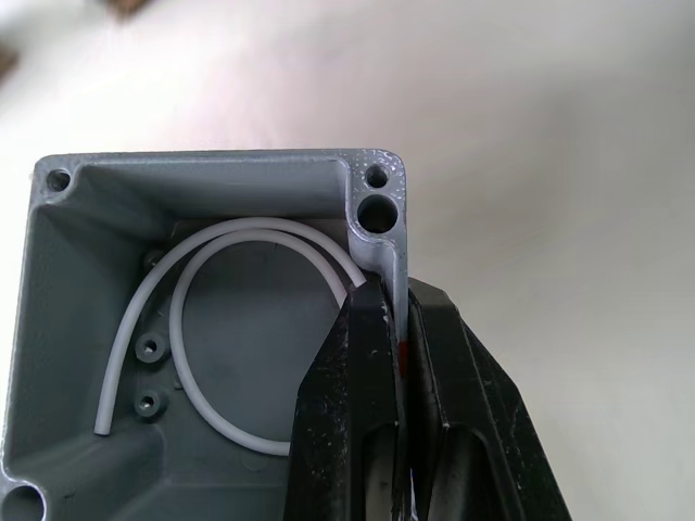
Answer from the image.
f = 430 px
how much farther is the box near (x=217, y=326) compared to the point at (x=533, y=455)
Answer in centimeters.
5.0 cm
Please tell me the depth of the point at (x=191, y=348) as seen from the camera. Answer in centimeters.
10.6 cm
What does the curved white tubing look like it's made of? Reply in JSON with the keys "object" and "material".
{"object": "curved white tubing", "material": "plastic or rubber"}
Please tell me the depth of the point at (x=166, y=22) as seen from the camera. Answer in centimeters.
16.7 cm
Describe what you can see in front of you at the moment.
An open grey box with holes in its corners sits on a pale, blurry surface, and a piece of whitish tubing is curled inside it. My black gripper jaws are at the bottom of the view, on either side of the box's right wall. Small brownish blurs show at the top left.
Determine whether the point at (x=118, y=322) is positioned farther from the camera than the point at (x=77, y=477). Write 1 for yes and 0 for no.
1
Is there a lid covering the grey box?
No, it's open.
